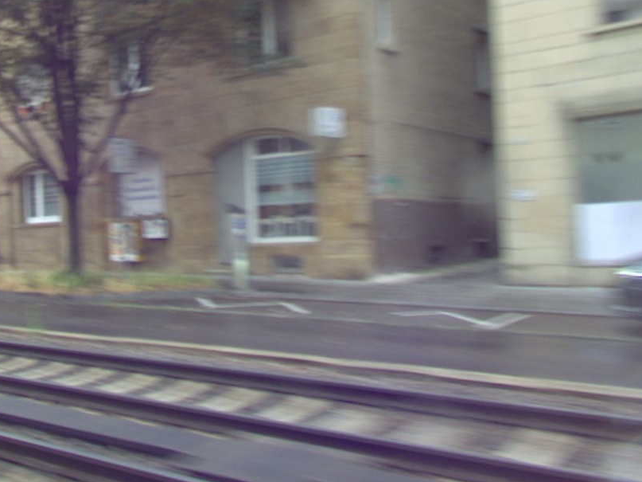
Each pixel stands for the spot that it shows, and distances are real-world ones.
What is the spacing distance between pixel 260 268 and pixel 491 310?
22.4ft

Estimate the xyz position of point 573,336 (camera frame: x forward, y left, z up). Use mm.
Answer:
(10972, -3116, -1167)

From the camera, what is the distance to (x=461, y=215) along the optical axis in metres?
22.4

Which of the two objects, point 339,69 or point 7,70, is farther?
point 7,70

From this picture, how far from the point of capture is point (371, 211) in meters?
17.9

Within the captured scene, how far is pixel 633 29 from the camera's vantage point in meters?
14.9

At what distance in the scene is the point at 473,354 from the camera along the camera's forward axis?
31.3 ft

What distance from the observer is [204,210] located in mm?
19500

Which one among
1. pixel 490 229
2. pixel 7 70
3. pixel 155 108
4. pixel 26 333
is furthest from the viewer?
pixel 490 229

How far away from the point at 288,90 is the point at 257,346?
937 cm

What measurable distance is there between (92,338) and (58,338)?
946 millimetres

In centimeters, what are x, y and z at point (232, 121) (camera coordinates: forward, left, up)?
(1902, 212, 279)

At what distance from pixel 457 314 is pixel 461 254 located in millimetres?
9040

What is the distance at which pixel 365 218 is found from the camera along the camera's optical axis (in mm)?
17560

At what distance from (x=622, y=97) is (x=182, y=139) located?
9.78 meters

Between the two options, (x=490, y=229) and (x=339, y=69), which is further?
(x=490, y=229)

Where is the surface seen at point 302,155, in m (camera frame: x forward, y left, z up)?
(18.38, 0.44, 1.89)

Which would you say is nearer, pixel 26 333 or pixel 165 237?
pixel 26 333

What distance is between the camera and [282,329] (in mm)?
11778

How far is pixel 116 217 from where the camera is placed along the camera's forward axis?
21.5 metres

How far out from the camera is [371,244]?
58.3ft

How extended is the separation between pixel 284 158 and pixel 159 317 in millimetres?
6413

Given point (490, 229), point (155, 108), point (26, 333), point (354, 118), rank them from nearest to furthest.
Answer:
point (26, 333), point (354, 118), point (155, 108), point (490, 229)
